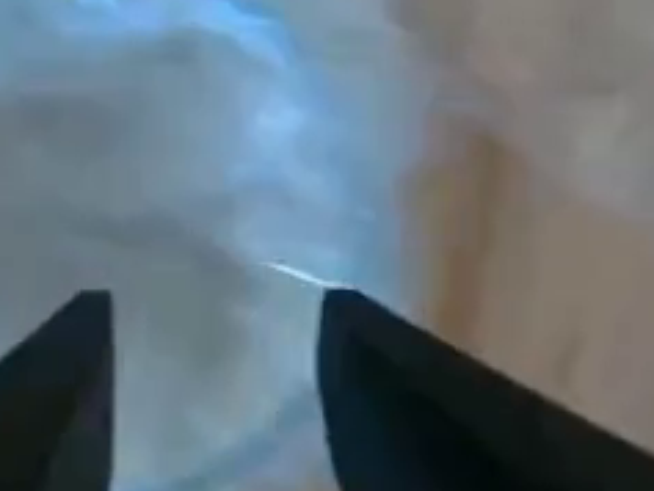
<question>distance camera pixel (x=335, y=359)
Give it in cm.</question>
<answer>10.0 centimeters</answer>
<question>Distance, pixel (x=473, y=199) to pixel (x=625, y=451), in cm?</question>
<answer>16.8 centimeters</answer>
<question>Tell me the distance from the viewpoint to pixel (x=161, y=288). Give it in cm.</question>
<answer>23.4 centimeters</answer>
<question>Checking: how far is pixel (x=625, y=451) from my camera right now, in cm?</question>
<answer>7.5 centimeters</answer>
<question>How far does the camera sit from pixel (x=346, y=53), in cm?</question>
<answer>22.5 centimeters</answer>
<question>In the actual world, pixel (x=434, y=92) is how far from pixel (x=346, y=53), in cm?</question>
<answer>2.4 centimeters</answer>
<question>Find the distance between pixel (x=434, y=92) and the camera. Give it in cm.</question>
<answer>23.1 centimeters</answer>
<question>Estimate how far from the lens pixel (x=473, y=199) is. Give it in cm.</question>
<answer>24.0 centimeters</answer>
